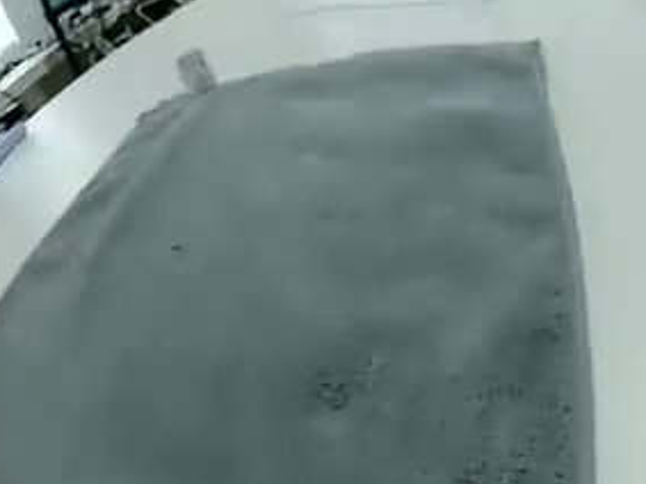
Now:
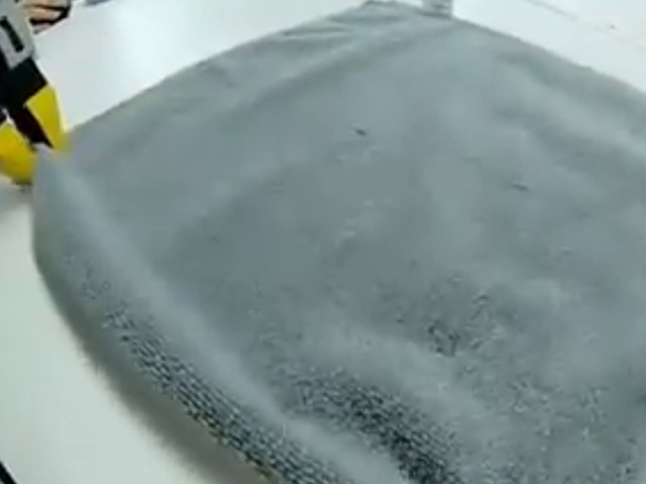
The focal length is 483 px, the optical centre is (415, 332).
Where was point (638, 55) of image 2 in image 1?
[462, 12]
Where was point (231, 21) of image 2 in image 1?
[79, 164]
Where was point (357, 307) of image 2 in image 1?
[175, 438]
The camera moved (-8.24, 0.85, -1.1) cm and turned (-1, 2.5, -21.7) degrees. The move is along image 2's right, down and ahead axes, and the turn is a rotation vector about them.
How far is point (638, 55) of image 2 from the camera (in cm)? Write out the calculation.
Same point in image 1: (462, 12)
Lens distortion: too large to triangulate
Depth by eye ~ 36.6 cm
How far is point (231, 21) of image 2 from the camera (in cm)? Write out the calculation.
Same point in image 1: (79, 164)
Lens distortion: too large to triangulate
Depth by eye ~ 34.8 cm
